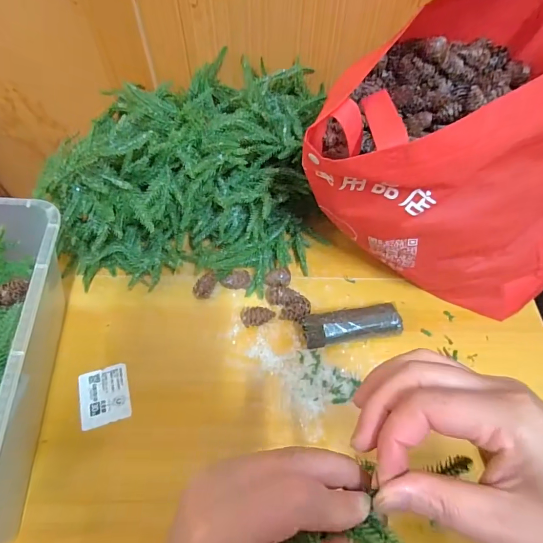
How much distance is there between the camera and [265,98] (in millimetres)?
490

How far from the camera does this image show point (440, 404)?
157 mm

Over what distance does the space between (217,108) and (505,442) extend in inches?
21.45

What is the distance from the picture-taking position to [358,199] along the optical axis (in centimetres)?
35.7

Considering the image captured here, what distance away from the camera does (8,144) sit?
68.1 cm

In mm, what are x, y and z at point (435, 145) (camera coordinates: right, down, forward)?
(122, -94, 282)

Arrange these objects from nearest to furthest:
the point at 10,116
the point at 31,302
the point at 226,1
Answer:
1. the point at 31,302
2. the point at 226,1
3. the point at 10,116

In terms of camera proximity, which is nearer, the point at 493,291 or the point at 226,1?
the point at 493,291

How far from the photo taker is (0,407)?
0.253 m

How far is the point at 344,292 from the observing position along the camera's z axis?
0.459 meters

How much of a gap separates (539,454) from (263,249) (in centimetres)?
35.2

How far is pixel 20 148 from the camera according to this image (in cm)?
68.9

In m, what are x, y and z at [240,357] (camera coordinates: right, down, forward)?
(-0.034, 0.094, 0.416)

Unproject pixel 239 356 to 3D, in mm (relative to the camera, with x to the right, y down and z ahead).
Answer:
(-36, 94, 417)

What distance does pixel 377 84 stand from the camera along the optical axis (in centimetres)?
44.9

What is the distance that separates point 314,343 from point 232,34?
1.425 feet

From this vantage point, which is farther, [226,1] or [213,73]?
[213,73]

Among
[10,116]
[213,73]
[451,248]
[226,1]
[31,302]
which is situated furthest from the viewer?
[10,116]

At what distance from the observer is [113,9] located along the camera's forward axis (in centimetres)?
49.9

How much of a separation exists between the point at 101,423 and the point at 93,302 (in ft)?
0.467

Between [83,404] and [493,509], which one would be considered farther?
[83,404]

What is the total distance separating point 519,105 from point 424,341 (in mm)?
249

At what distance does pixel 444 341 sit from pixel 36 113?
0.704 metres
